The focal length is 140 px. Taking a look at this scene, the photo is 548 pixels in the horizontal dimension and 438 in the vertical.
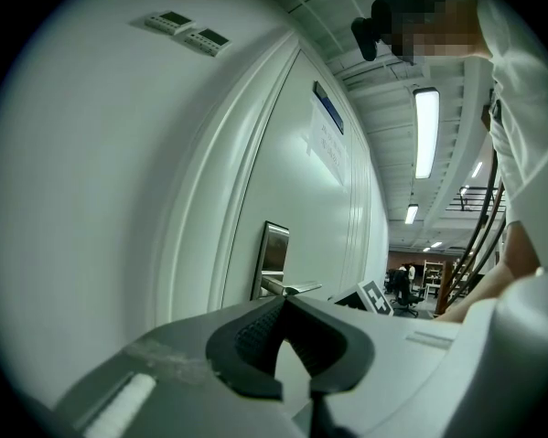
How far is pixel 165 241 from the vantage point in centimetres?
13.9

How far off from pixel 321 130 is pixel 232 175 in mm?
444

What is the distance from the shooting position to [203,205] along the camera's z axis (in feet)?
0.59

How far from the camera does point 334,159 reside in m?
0.53

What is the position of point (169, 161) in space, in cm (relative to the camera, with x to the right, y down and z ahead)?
(-13.6, -7.6, 15.0)

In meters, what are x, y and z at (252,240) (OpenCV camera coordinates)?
(-0.042, 0.040, 0.261)

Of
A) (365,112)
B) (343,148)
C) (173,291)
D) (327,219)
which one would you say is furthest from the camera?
(365,112)

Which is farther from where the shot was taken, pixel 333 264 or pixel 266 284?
pixel 333 264

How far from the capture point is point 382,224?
182.9 centimetres

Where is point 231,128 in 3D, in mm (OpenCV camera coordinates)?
(-72, -151, 203)

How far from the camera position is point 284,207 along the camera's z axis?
327 millimetres

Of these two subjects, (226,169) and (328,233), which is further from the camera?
(328,233)

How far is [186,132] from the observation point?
159mm

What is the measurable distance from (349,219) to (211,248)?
0.65 meters

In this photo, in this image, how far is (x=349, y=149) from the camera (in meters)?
0.69

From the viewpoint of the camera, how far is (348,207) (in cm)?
62.6

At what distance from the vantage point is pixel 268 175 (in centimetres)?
29.1

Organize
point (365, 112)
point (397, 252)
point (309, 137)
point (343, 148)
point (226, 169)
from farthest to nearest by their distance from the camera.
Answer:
point (397, 252) > point (365, 112) > point (343, 148) > point (309, 137) > point (226, 169)

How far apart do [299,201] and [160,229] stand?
1.021 feet

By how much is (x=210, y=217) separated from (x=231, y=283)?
0.12m

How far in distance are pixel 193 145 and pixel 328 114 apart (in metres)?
0.64

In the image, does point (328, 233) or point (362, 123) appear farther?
point (362, 123)

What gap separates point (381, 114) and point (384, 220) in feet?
5.80
